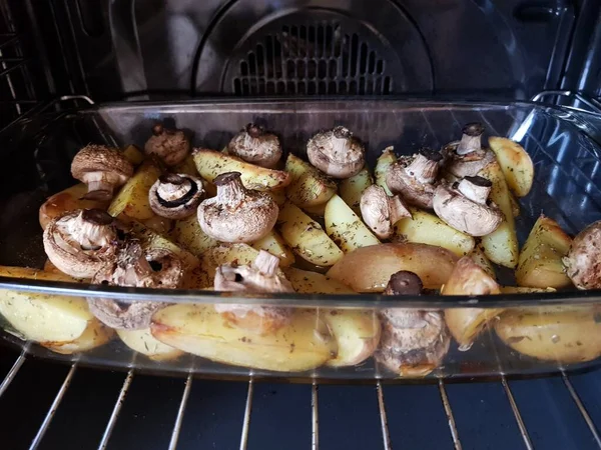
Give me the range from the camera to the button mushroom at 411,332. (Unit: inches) That's 15.9 inches.
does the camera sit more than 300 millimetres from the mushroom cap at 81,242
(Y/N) Y
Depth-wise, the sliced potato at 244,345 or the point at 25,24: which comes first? The nearer one is the sliced potato at 244,345.
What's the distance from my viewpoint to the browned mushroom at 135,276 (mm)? It's about 423 millimetres away.
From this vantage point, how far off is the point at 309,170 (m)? 0.530 metres or so.
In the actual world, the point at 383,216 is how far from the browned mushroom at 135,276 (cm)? About 14.8 centimetres, straight-line.
